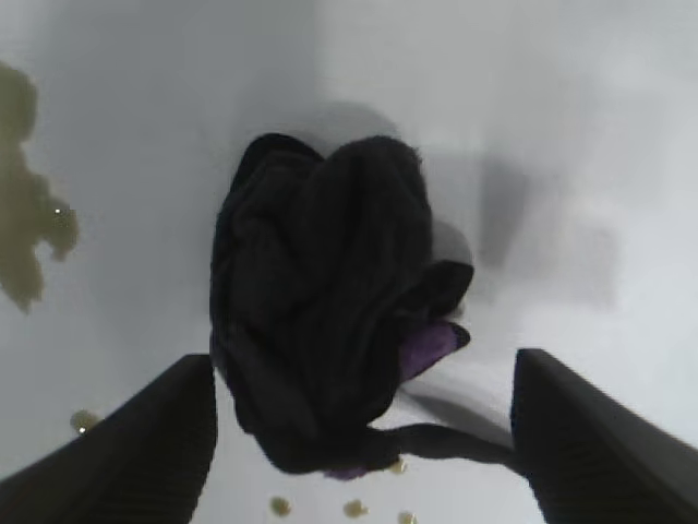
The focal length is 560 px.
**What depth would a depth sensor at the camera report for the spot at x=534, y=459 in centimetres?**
Approx. 10.7 cm.

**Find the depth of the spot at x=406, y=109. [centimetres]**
Approx. 14.9 cm.

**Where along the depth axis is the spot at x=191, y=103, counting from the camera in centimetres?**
Approx. 16.3 cm.

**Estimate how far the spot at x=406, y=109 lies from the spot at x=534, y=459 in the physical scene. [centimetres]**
Approx. 9.0 cm.

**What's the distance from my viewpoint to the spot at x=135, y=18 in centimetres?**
Approx. 16.3 cm.

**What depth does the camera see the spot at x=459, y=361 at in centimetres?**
Approx. 16.0 cm.

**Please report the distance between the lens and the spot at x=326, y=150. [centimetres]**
Approx. 15.6 cm.

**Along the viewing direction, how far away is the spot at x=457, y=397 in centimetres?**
Approx. 16.2 cm.

